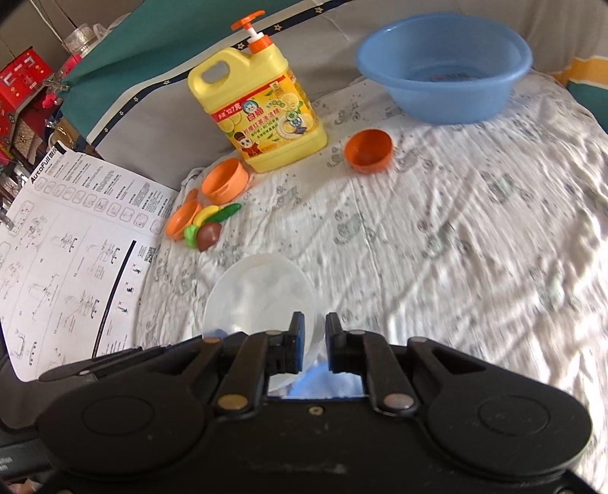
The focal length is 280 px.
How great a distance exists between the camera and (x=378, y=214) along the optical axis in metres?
0.33

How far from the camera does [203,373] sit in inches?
2.74

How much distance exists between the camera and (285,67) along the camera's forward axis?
0.34m

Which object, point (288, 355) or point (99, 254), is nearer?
point (288, 355)

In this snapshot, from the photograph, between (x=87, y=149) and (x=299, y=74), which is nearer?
(x=299, y=74)

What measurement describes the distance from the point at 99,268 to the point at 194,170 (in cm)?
32.8

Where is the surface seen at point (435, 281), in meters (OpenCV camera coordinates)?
(0.115, 0.029, 0.253)

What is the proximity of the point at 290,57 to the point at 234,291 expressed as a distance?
49.2cm

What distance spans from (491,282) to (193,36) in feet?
2.16

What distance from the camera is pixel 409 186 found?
0.33 m

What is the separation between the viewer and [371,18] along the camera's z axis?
1.251ft

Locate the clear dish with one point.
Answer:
(258,296)

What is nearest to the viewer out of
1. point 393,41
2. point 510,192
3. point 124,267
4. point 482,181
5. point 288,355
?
point 288,355

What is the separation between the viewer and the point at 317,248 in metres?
0.34

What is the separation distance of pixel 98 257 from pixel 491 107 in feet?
2.59

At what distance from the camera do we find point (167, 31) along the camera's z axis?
0.39 metres

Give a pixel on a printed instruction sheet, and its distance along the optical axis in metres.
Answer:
(72, 243), 0.479 metres

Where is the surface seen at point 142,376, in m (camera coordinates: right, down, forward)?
(-0.046, 0.033, 0.059)

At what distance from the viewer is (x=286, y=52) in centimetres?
45.3
